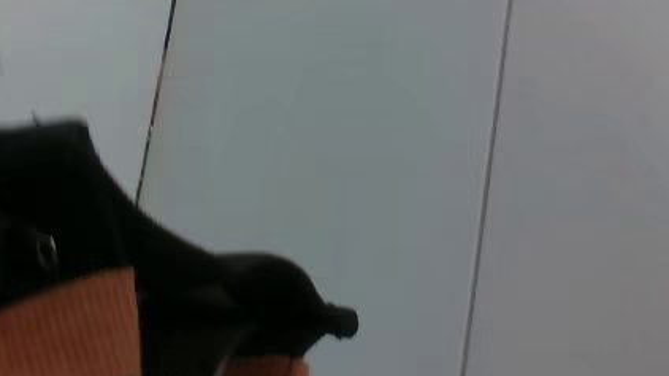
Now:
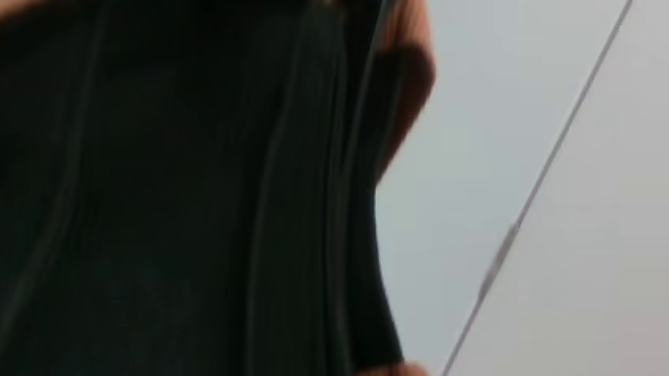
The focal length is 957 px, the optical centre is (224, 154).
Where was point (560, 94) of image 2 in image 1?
[460, 262]
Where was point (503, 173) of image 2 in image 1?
[433, 350]
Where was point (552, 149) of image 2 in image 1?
[468, 317]
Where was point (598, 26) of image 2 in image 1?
[473, 191]
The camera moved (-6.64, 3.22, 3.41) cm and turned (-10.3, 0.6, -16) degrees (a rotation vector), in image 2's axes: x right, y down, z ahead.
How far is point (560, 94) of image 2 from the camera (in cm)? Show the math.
Same point in image 1: (460, 262)
Lens distortion: small
Without the rotation = (460, 262) rotated by (10.3, -0.6, 16) degrees = (433, 150)
Parallax in x = 433 - 560 = -127 px
Pixels from centre = 433 - 224 = 209 px
Depth = (focal length × move right - pixels from centre × move ahead) / parallax = (957 × (-6.64) - 209 × 3.41) / (-127) = (-6354.48 - 712.69) / (-127) = -7067.17 / (-127) = 55.6 cm
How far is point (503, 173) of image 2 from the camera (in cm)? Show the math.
Same point in image 1: (433, 350)
Lens distortion: small
Without the rotation = (433, 350) rotated by (10.3, -0.6, 16) degrees = (381, 224)
Parallax in x = 381 - 503 = -122 px
Pixels from centre = 381 - 224 = 157 px
Depth = (focal length × move right - pixels from centre × move ahead) / parallax = (957 × (-6.64) - 157 × 3.41) / (-122) = (-6354.48 - 535.37) / (-122) = -6889.85 / (-122) = 56.5 cm
